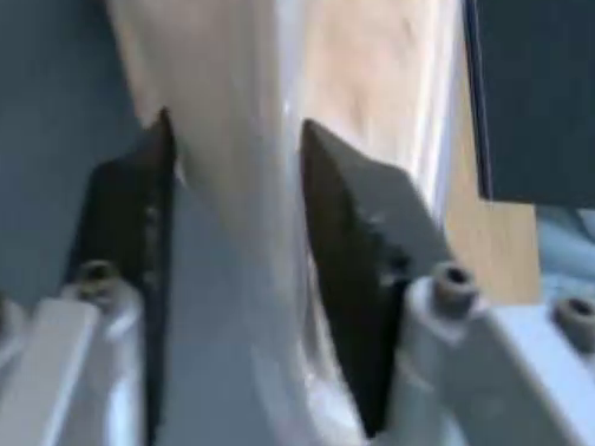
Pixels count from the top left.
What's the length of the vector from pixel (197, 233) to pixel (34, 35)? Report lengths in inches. About 3.1 in.
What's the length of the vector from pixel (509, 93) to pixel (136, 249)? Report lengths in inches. About 16.1 in.
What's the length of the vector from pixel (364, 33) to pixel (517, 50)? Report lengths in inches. About 12.5 in.
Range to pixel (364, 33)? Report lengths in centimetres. Close to 15.4 cm.
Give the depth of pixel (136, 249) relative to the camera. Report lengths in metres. 0.093 m or so.
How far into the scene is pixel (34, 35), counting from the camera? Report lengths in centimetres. 13.2 cm from the camera.
